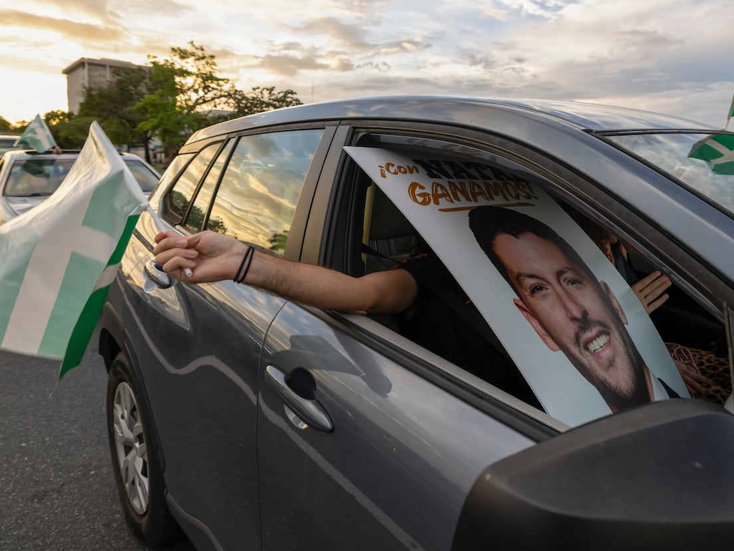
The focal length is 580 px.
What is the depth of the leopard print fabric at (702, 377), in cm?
174.9
